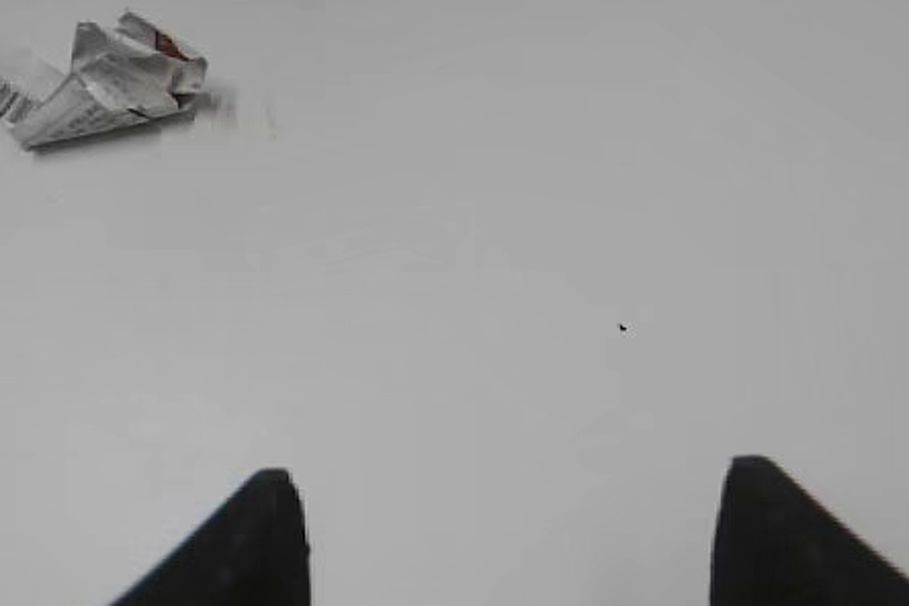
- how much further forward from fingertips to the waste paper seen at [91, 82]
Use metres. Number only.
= 0.285
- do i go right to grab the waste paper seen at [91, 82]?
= No
